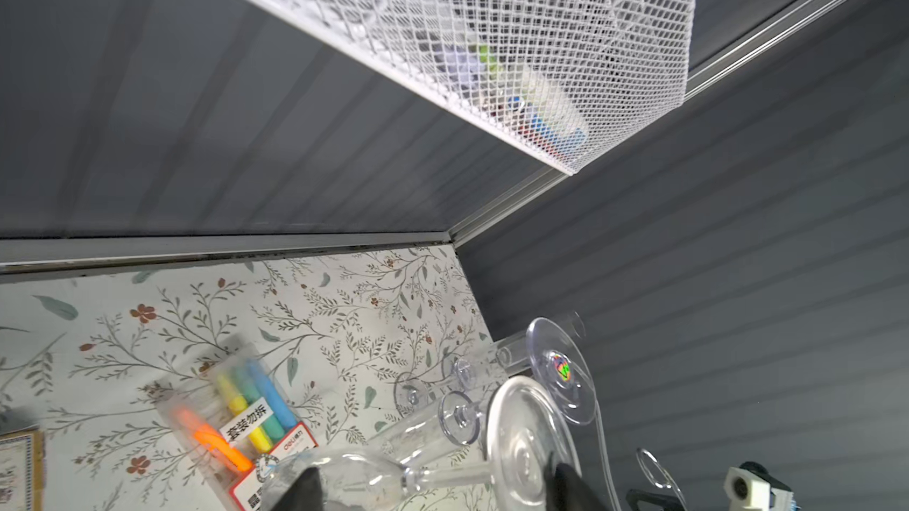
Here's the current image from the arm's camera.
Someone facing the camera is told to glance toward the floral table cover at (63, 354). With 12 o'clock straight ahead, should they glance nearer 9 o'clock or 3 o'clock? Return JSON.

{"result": "3 o'clock"}

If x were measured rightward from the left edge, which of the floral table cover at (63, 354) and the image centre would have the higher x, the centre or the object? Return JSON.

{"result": "the centre"}

